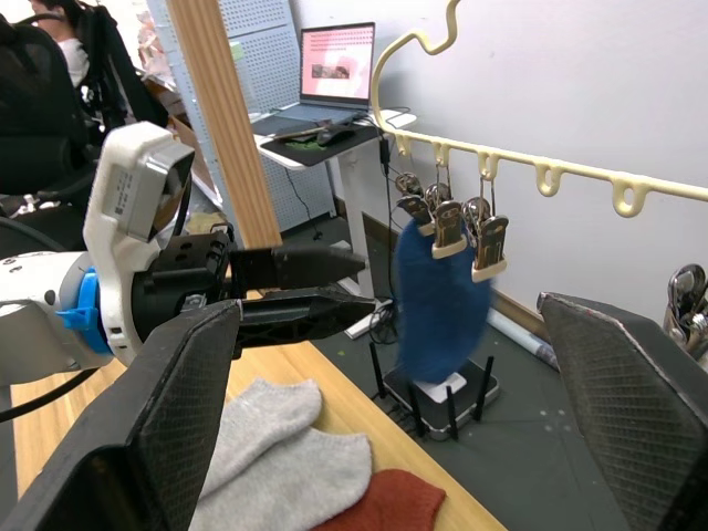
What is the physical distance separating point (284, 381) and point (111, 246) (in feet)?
0.942

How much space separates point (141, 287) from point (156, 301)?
0.011 metres

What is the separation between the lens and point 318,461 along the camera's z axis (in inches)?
13.93

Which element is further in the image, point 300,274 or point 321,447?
point 321,447

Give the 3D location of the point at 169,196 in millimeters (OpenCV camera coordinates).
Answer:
(-82, -29, 192)

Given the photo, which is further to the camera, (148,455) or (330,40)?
(330,40)

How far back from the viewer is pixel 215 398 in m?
0.087

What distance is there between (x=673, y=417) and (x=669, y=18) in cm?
93.0

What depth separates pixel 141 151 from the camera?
0.174 meters

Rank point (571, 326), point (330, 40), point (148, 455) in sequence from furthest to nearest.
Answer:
1. point (330, 40)
2. point (571, 326)
3. point (148, 455)

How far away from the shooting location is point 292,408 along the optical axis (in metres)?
0.396

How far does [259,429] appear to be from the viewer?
38.3 cm

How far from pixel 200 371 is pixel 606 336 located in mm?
75

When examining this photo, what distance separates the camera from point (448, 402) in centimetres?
100.2

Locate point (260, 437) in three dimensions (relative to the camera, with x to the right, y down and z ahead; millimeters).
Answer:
(-81, 152, 371)

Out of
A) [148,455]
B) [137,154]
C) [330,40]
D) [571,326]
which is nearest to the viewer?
[148,455]

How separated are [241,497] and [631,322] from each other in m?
0.343

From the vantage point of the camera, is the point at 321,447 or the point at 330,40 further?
the point at 330,40

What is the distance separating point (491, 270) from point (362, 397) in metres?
0.226

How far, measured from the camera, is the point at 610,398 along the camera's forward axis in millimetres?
78

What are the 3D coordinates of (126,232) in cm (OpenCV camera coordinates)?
(-10.1, -1.3, 19.1)

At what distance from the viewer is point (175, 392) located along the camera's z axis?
69 millimetres

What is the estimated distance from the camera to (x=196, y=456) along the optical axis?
0.251ft
